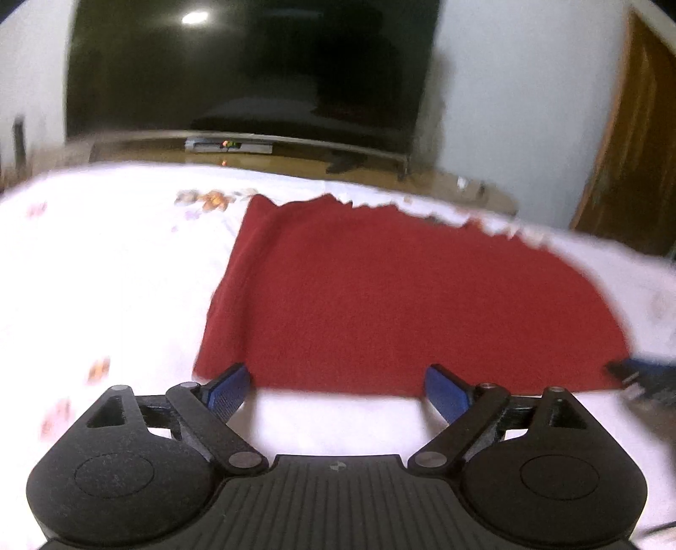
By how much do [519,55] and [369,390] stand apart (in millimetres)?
1328

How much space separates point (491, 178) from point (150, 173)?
1.189m

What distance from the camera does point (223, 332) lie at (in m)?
0.169

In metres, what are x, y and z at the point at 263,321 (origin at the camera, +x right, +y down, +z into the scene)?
(-0.048, 0.017, 0.183)

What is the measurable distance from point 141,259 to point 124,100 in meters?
0.847

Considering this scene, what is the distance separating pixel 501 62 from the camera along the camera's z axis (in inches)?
33.15

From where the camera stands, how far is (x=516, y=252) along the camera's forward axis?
0.362 metres

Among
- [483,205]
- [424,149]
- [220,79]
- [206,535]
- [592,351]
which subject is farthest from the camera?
[424,149]

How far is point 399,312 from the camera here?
206 millimetres

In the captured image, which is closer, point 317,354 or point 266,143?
point 317,354

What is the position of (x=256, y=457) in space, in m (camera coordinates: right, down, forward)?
(-0.020, 0.037, 0.063)

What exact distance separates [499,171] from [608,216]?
0.621 meters

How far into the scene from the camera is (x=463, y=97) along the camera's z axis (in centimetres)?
93.6

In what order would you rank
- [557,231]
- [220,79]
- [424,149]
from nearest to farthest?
[220,79]
[424,149]
[557,231]

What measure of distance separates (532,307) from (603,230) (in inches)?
53.95

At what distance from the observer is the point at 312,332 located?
0.615ft

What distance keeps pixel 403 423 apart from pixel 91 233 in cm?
31.4

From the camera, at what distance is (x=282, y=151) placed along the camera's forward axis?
83.7 cm

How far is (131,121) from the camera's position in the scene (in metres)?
0.684

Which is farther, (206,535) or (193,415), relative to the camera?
(193,415)

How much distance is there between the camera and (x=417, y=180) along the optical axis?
889mm

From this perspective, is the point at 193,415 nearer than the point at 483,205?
Yes

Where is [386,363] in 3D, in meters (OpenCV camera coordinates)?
(0.025, 0.041, 0.185)
